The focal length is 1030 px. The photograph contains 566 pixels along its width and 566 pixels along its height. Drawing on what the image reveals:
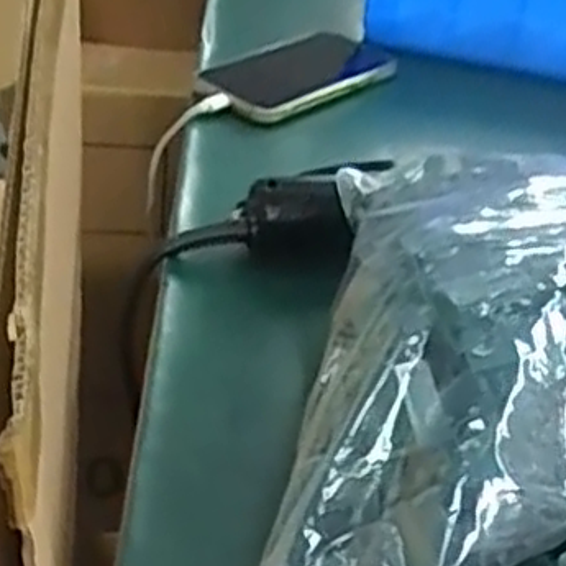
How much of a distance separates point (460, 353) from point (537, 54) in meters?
0.487

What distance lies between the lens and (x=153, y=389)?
43.5 centimetres

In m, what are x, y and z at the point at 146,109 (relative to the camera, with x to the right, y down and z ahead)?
(-0.123, -0.156, 0.940)

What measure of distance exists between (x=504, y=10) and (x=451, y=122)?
8.5 cm

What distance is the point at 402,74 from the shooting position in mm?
755

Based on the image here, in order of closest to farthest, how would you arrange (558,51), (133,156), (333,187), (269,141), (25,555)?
(25,555) → (333,187) → (269,141) → (558,51) → (133,156)

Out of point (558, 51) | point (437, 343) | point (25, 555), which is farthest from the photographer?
point (558, 51)

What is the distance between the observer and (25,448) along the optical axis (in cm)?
25.1

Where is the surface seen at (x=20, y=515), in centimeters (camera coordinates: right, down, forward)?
(-6.7, 5.9, 25.9)

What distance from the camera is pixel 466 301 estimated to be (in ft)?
1.134

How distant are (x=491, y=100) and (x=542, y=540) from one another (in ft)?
1.704

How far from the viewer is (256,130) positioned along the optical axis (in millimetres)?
679

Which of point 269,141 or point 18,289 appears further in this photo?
point 269,141

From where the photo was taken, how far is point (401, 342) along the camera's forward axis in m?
0.339

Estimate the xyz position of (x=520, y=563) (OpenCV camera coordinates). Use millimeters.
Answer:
(72, 85, 311)

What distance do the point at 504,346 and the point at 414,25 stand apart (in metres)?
0.485

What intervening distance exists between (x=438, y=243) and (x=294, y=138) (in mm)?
326

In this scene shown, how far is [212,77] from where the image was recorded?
2.292 ft

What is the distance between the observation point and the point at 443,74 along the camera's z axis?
77.2cm

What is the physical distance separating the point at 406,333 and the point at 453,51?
49.3 centimetres

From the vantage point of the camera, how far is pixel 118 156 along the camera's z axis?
35.98 inches

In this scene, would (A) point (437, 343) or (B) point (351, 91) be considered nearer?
(A) point (437, 343)
